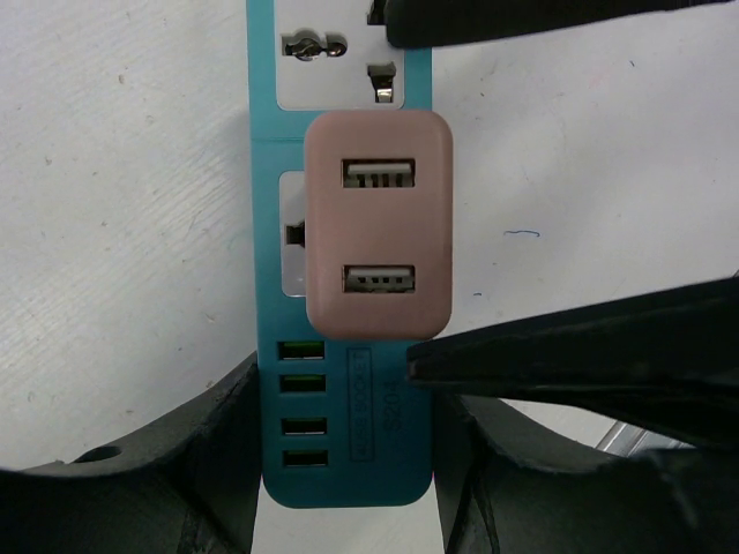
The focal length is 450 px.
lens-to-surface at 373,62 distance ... 11.7 centimeters
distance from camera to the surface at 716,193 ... 30.5 centimeters
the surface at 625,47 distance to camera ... 27.5 centimeters
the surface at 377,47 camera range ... 11.6 centimeters
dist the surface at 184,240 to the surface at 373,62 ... 12.0 centimeters
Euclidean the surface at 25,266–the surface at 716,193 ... 39.7 centimeters
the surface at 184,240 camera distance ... 19.4 centimeters
